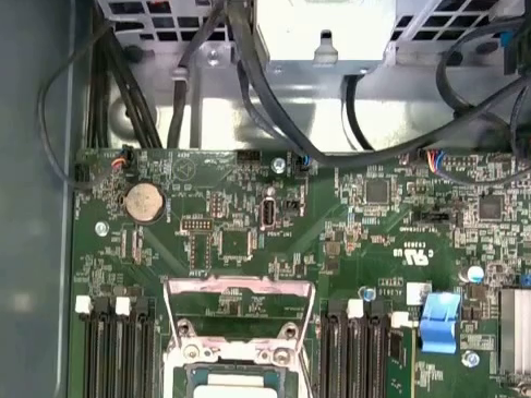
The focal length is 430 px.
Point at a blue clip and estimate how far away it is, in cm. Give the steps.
Pixel: (438, 321)
Edges: (436, 353), (441, 293)
Size in pixels = sqrt((441 - 436)^2 + (353 - 293)^2) = 60 px
Physical size: about 3.0 cm
Distance = focal length * physical size / size in pixels = 430 * 3.0 / 60 = 21.5 cm
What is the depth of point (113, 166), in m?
0.22
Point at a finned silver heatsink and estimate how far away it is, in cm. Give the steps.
Pixel: (528, 311)
Edges: (528, 290), (528, 375)
Size in pixels = 375 - 290 = 85 px
Physical size: about 4.2 cm
Distance = focal length * physical size / size in pixels = 430 * 4.2 / 85 = 21.2 cm
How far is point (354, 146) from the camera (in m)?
0.24
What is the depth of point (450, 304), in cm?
21.5
